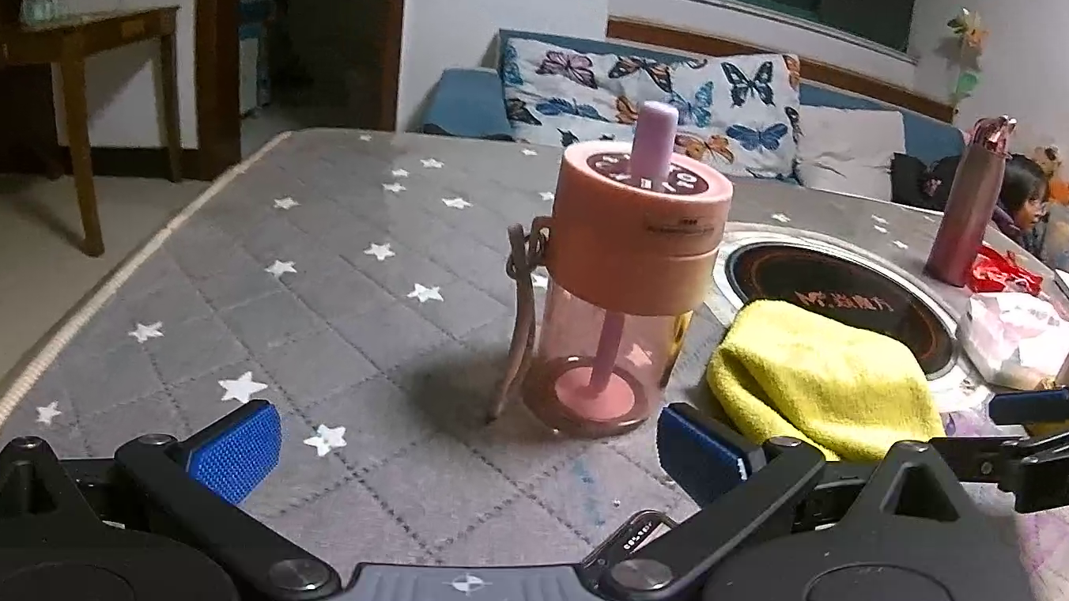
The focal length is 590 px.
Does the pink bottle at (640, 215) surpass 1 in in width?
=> Yes.
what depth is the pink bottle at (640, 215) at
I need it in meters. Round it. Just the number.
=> 0.23
